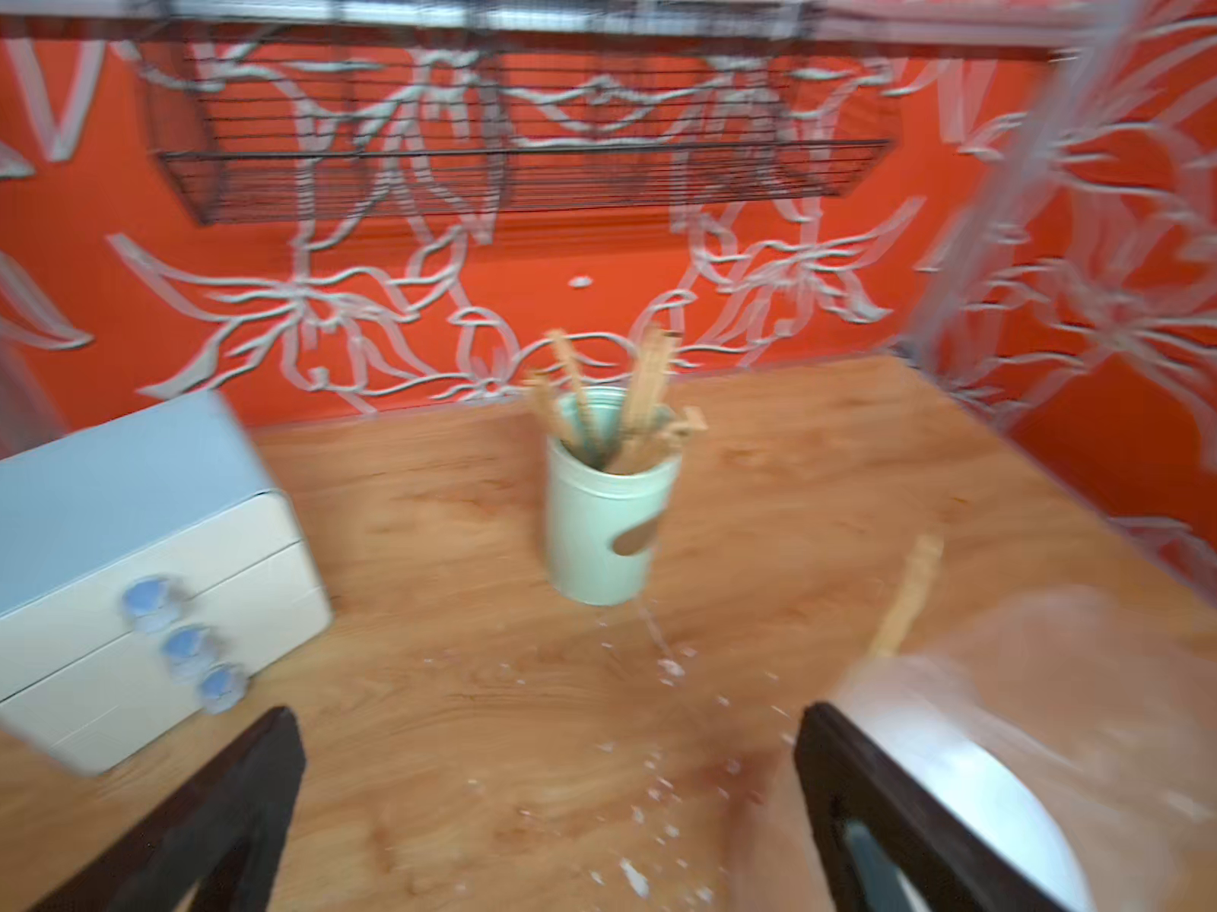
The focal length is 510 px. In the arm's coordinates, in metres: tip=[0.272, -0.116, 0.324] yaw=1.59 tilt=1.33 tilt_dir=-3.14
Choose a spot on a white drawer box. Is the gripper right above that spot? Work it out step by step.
White drawer box: pixel (147, 498)
Going straight down, the gripper lands: below the image
Gap right in the image ≈ -0.231 m
Gap up in the image ≈ 0.174 m
Image right, in the arm's axes = (cos(yaw), sin(yaw)) = (cos(1.59), sin(1.59)) = (-0.019, 1.000)
Image up, in the arm's axes = (-sin(yaw), cos(yaw)) = (-1.000, -0.019)
Move = gap right * image right + gap up * image up = -0.231 * (-0.019, 1.000) + 0.174 * (-1.000, -0.019) = (-0.170, -0.234) m
New position = tip + move = (0.272, -0.116) + (-0.170, -0.234) = (0.102, -0.350) m
Length of the move = sqrt((-0.170)^2 + (-0.234)^2) = 0.289 m
Lined up (within 0.02 m)? 0.289 >= 0.02, so no
